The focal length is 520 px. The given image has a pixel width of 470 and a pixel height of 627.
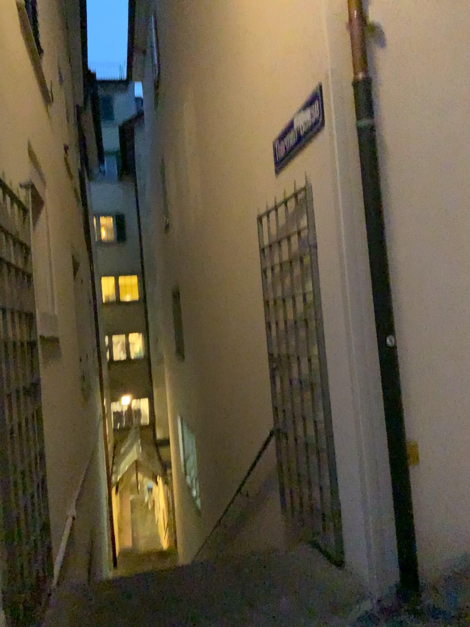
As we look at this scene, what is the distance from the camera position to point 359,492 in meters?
2.62

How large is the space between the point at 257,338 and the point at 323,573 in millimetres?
2225

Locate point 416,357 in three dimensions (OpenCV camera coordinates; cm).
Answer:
(98, 27, 279)

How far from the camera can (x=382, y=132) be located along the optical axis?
2.74m

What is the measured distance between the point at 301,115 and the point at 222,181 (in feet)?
5.67

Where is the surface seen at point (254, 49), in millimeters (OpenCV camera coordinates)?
(152, -1892, 3816)

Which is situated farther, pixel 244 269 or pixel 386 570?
pixel 244 269

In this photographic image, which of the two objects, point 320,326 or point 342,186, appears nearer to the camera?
point 342,186

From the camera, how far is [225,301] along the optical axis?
4.86 meters

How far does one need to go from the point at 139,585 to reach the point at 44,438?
1.21 m

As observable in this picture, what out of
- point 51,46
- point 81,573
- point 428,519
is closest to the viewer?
point 428,519

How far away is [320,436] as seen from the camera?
3045 millimetres

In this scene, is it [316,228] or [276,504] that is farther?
[276,504]

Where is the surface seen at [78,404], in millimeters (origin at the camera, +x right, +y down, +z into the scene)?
(-1313, 822, 4383)

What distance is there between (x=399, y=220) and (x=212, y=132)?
2375 mm

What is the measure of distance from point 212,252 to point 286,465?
2.09m

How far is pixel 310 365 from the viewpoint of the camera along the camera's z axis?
10.2ft

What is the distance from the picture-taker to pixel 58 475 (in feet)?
10.3

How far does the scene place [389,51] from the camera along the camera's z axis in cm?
283

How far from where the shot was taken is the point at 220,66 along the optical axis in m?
4.39

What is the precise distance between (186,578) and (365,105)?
271cm

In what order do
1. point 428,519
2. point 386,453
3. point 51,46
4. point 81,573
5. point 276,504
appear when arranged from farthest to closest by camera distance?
1. point 51,46
2. point 276,504
3. point 81,573
4. point 428,519
5. point 386,453

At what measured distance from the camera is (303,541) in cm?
324
